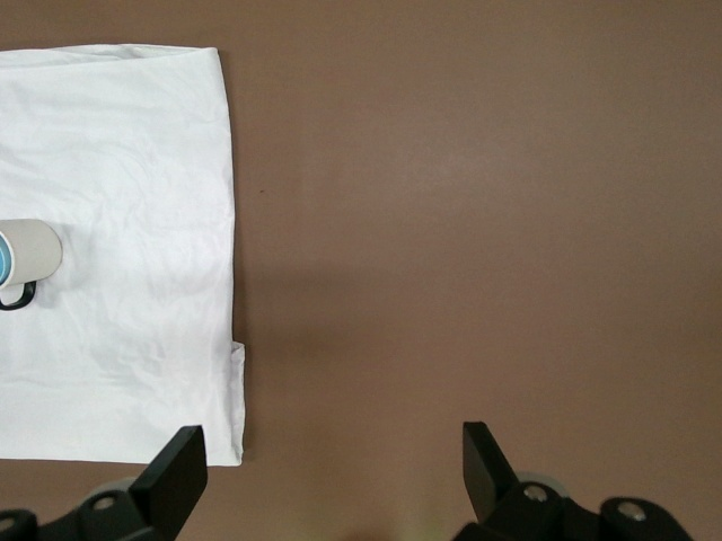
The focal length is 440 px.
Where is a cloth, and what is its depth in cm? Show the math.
Position in the image: (121, 355)
Edge pixels: (122, 45), (122, 461)
Span in the image = 461 - 45 = 416 px
Actual span ≈ 60.2 cm
Depth = focal length * actual span / span in the image = 440 * 60.2 / 416 = 63.7 cm
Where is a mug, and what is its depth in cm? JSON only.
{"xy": [31, 248], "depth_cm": 56.5}
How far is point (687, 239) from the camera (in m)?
0.605
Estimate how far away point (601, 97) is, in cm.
58.4
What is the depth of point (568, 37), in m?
0.575
